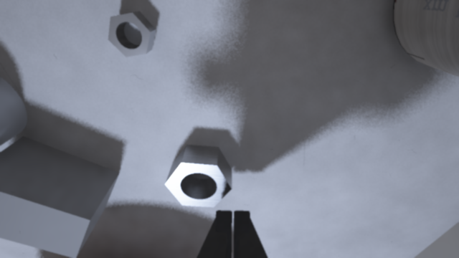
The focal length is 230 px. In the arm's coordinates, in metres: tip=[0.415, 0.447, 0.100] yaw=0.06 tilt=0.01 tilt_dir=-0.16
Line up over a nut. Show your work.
Nut: at (196, 186)
Where the gripper would land: (232, 184)
Error right in the picture ≈ -0.022 m
Error up in the picture ≈ 0.006 m
Picture right, in the arm's axes = (cos(yaw), sin(yaw)) = (cos(0.06), sin(0.06)) = (0.998, 0.060)
Picture up, in the arm's axes = (-sin(yaw), cos(yaw)) = (-0.060, 0.998)
Move = error right × picture right + error up × picture up = -0.022 × (0.998, 0.060) + 0.006 × (-0.060, 0.998) = (-0.022, 0.005) m
Goal = tip + move = (0.415, 0.447) + (-0.022, 0.005) = (0.393, 0.452) m
Length of the move = √((-0.022)² + 0.005²) = 0.023 m
Lined up to begin with (within 0.02 m)? 0.023 ≥ 0.02, so no
